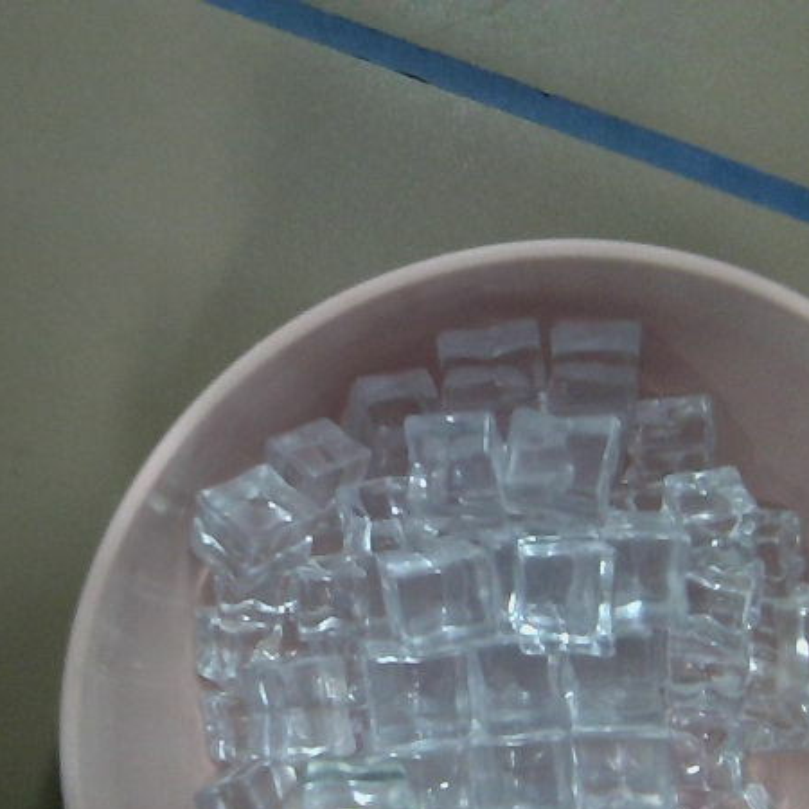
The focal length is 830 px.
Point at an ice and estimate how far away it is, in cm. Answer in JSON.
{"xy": [563, 579], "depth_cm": 20.1}
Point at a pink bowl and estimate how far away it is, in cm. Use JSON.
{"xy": [732, 333], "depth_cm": 18.0}
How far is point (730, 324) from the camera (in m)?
0.177
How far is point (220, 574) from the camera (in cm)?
21.0
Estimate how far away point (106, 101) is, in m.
0.259
